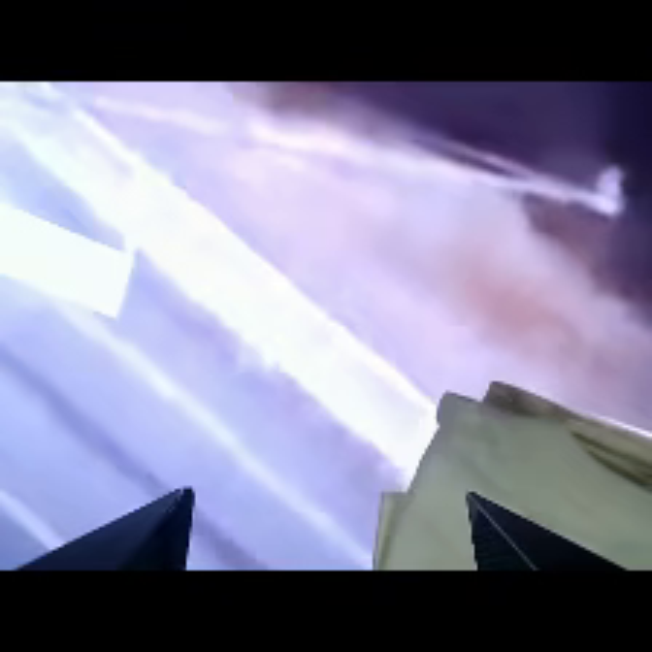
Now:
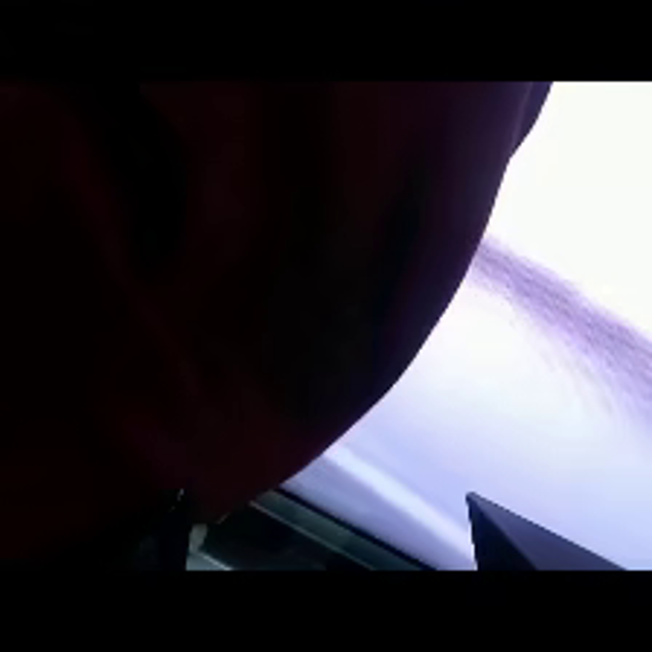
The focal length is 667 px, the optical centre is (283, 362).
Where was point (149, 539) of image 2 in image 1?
on the gripper
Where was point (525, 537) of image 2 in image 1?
on the gripper
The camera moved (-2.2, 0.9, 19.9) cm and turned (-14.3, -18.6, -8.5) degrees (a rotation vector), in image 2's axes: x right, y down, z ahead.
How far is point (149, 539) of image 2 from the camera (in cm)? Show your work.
Match in image 1: it moves with the camera, so can't triangulate
Estimated depth ≈ 13.4 cm
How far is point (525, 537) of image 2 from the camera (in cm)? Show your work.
Match in image 1: it moves with the camera, so can't triangulate
Estimated depth ≈ 13.4 cm
